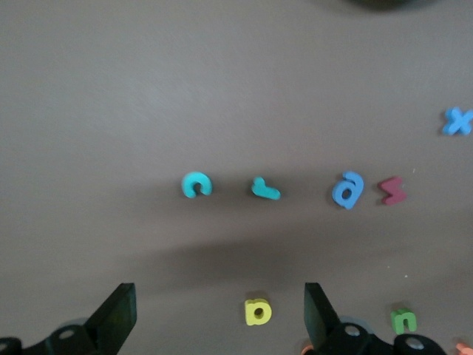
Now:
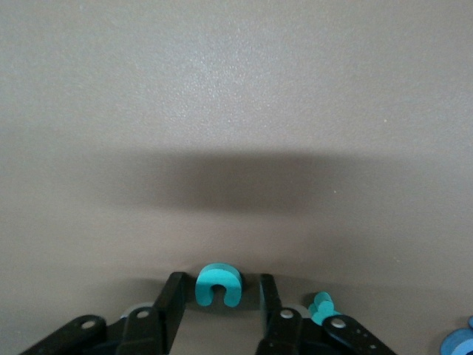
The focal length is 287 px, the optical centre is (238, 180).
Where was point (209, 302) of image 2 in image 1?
[194, 195]
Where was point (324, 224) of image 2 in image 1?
[248, 136]
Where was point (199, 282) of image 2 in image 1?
[185, 184]
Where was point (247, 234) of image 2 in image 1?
[207, 151]
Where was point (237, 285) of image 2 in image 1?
[208, 181]
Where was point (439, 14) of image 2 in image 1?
[278, 13]
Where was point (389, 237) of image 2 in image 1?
[286, 136]
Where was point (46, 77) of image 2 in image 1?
[74, 84]
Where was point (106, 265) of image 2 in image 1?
[128, 189]
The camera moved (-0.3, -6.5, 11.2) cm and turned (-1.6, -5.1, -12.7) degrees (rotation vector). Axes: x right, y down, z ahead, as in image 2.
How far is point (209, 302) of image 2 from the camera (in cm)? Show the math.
In image 1: (194, 195)
Lens distortion: small
Corrected for the turn = (194, 195) rotated by (1.6, 5.1, 12.7) degrees = (218, 180)
Disparity in y = 180 - 302 = -122 px
Pixels from centre = 180 - 180 = 0 px
Depth = (focal length · move down - pixels from centre · move ahead) / disparity = (287 · (-6.5) - 0 · 11.2) / (-122) = (-1865.5 - 0) / (-122) = -1865.5 / (-122) = 15.3 cm
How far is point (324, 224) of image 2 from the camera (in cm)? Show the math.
In image 1: (248, 136)
Lens distortion: small
Corrected for the turn = (248, 136) rotated by (1.6, 5.1, 12.7) degrees = (284, 134)
Disparity in y = 134 - 224 = -90 px
Pixels from centre = 134 - 180 = -46 px
Depth = (focal length · move down - pixels from centre · move ahead) / disparity = (287 · (-6.5) - (-46) · 11.2) / (-90) = (-1865.5 - (-515.2)) / (-90) = -1350.3 / (-90) = 15.0 cm
